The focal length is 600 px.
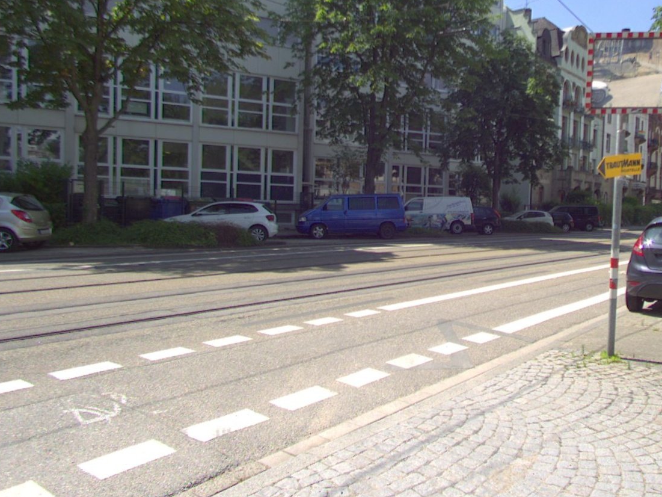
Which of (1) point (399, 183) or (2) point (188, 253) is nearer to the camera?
(2) point (188, 253)

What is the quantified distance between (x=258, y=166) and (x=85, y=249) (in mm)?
15445

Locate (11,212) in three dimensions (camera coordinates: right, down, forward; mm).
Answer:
(-7747, -883, 15976)

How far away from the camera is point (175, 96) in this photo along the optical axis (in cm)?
3608

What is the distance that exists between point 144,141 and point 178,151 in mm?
2820

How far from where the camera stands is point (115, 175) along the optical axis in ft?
116

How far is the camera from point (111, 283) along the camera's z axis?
1119cm

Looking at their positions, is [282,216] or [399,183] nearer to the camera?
[282,216]

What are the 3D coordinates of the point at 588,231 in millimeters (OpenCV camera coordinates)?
(19925, -1219, 44300)

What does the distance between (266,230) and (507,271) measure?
29.9ft

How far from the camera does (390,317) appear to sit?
316 inches

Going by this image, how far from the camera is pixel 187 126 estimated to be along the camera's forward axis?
33.2 meters

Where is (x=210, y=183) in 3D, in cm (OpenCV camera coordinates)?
(-607, -329, 3211)

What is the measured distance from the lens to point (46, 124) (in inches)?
1092

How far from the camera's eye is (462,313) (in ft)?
27.7

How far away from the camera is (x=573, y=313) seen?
29.1ft

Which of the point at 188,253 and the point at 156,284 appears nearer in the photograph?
the point at 156,284

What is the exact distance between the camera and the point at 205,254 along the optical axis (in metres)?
18.3

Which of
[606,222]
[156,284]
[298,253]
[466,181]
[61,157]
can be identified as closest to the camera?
[156,284]

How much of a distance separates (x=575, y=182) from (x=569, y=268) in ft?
148

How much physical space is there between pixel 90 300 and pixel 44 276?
12.2ft

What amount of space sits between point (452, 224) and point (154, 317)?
23.6 metres

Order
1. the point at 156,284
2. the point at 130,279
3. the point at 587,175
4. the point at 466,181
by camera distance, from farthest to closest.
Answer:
the point at 587,175 → the point at 466,181 → the point at 130,279 → the point at 156,284
